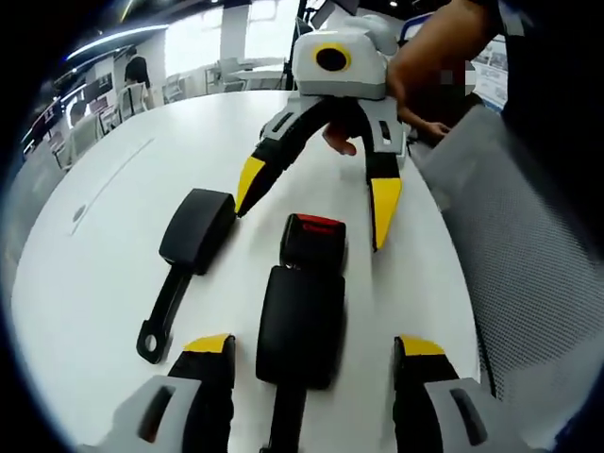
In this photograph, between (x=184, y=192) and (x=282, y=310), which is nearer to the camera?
(x=282, y=310)

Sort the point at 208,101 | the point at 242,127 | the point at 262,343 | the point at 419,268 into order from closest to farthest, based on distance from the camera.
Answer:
the point at 262,343
the point at 419,268
the point at 242,127
the point at 208,101

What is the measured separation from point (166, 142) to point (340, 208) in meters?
0.38

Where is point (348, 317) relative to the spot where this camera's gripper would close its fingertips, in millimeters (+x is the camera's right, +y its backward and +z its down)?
(24, -25, -2)

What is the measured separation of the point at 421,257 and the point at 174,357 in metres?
0.24

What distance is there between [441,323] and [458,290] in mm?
48

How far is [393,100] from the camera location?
0.13 meters

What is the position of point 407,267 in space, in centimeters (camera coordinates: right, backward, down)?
(9.1, -17.3, 2.4)

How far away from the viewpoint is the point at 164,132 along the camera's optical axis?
12.73 inches

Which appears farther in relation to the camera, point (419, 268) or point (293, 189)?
point (293, 189)

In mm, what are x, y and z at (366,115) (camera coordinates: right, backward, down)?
(45, -134, -103)

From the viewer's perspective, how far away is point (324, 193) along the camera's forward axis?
8.63 inches

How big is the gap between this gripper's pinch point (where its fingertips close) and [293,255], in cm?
5.8

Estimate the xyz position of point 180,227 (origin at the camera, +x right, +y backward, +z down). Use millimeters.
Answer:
(-106, -137, -11)

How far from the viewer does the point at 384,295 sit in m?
0.15

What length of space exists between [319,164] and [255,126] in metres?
0.18

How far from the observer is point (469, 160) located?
0.21 metres

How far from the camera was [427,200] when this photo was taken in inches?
9.57

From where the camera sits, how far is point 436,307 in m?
0.15

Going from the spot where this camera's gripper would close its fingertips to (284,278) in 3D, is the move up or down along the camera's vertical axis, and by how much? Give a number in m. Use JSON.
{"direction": "up", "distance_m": 0.036}

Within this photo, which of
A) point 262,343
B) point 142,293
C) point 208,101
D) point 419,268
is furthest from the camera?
point 208,101

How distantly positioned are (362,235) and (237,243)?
0.12m

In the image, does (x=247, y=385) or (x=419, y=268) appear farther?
(x=419, y=268)

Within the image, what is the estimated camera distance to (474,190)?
0.20m

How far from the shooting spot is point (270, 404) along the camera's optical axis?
0.10m

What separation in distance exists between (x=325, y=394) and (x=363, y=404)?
0.096ft

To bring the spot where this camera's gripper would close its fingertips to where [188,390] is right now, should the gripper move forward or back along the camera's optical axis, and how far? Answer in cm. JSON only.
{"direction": "back", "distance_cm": 6.9}
